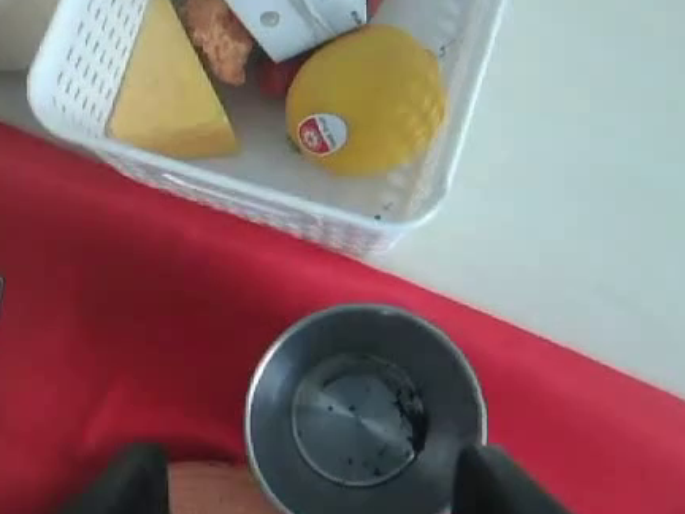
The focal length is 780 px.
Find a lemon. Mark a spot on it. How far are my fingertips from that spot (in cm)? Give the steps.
Where the fingertips would meet: at (318, 503), depth: about 12.0 cm
Lemon: at (365, 102), depth: about 29.8 cm
Forward = object depth - fingertip depth = 29.8 - 12.0 = 17.8 cm
Right of the fingertips: about 2.0 cm
Down from the fingertips: about -10.3 cm
Straight-line distance = sqrt(forward^2 + right^2 + down^2) = sqrt(17.8^2 + 2.0^2 + (-10.3)^2) = 20.7 cm
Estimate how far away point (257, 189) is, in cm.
26.0
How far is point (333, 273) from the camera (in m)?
0.33
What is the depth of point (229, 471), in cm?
31.0
